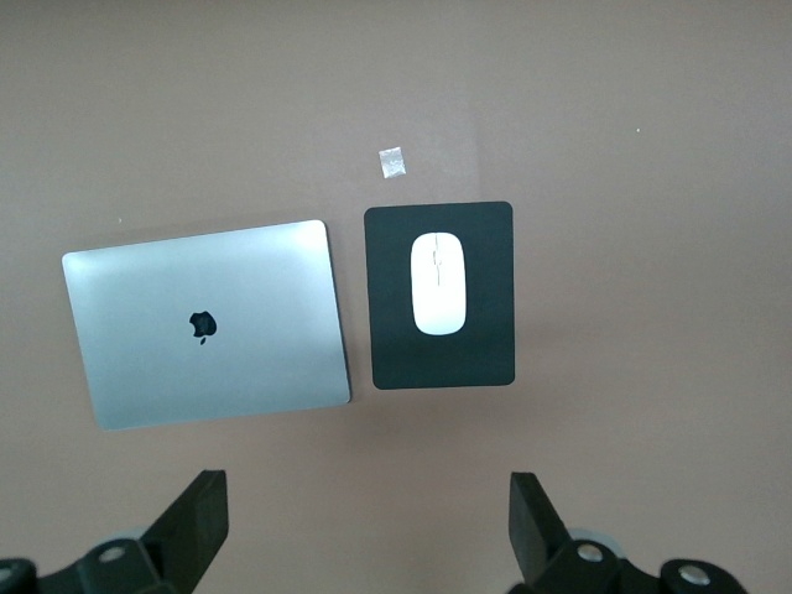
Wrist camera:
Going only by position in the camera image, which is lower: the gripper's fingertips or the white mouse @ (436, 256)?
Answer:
In the camera image, the gripper's fingertips appear lower than the white mouse @ (436, 256).
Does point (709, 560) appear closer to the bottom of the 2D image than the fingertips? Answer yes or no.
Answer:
Yes.
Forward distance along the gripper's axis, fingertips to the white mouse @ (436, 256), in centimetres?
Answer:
Projected onto the approach axis, the distance from the fingertips to the white mouse @ (436, 256) comes to 37.2 centimetres.
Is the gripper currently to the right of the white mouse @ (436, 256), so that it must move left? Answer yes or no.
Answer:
no
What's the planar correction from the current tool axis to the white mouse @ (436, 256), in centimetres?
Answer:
In the gripper frame, pointing the fingers straight at the white mouse @ (436, 256) calls for a shift of 5.0 centimetres to the right and 8.0 centimetres up.
